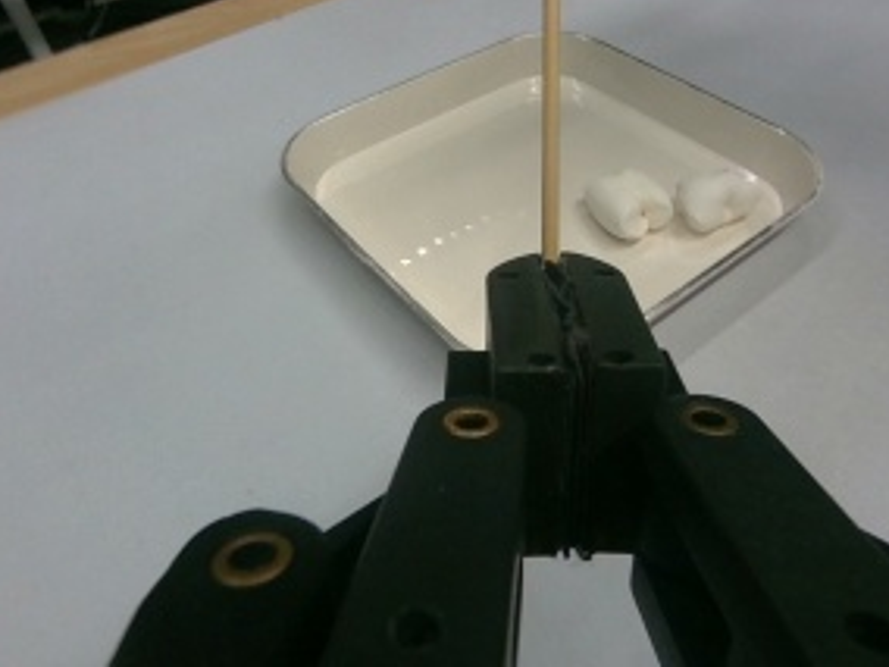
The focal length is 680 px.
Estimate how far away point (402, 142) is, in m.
0.280
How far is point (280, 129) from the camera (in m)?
0.295
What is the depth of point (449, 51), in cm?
33.6
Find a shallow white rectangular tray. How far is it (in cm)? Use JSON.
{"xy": [414, 167], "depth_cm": 26.9}
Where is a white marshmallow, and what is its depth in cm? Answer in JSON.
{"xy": [630, 205], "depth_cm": 23.2}
